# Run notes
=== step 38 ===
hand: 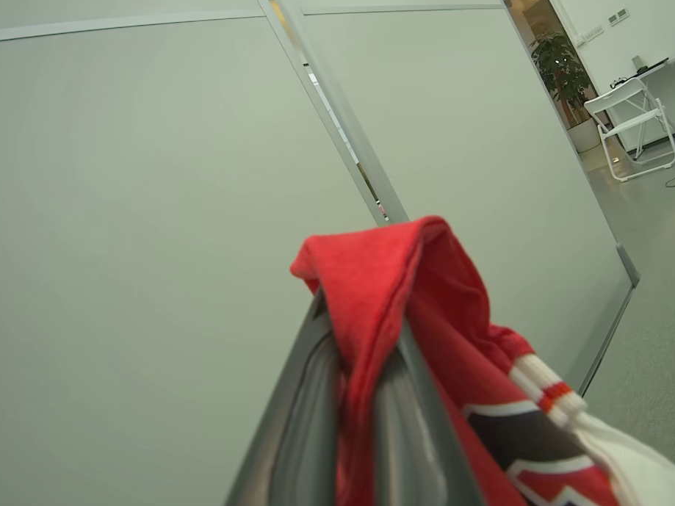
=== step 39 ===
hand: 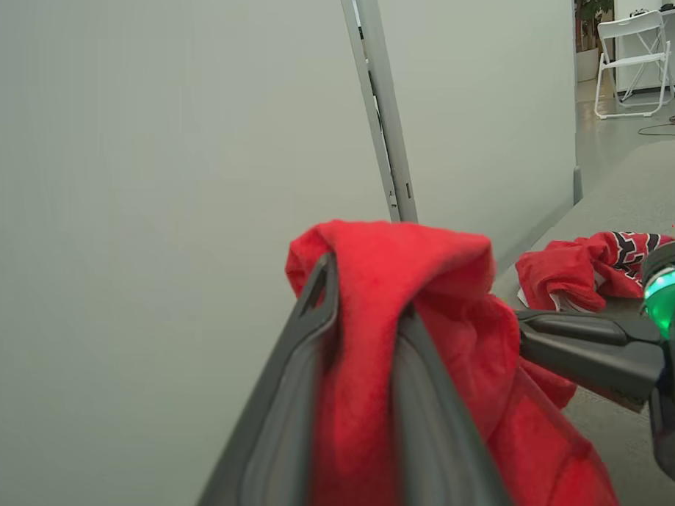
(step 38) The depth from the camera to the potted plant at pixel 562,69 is 3.51 metres.
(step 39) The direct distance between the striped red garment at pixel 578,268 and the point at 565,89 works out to 1.12 metres.
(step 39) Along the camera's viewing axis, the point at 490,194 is 1.00 metres out.
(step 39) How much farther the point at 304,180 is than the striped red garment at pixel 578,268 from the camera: 0.21 metres.
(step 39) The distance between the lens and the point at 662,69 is 2.66 metres.
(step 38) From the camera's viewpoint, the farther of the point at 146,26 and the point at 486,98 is the point at 486,98.
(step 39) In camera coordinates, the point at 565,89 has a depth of 1.20 metres.
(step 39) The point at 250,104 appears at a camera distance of 0.53 metres.
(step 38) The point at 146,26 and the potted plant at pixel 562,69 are 4.25 metres apart.
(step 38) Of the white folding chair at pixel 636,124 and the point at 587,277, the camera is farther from the white folding chair at pixel 636,124.
